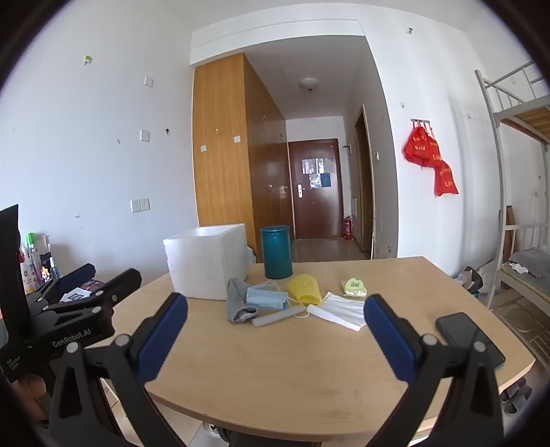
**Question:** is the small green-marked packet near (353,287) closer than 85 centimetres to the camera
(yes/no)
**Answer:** Yes

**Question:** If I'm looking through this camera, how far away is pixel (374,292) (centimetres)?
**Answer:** That's 45.3 centimetres.

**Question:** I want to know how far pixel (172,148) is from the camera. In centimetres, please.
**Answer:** Its depth is about 158.1 centimetres.

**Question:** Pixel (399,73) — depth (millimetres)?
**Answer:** Estimated at 1233 millimetres.

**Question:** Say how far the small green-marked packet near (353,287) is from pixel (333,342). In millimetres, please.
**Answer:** It comes to 172 millimetres.

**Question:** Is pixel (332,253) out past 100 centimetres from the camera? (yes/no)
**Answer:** Yes

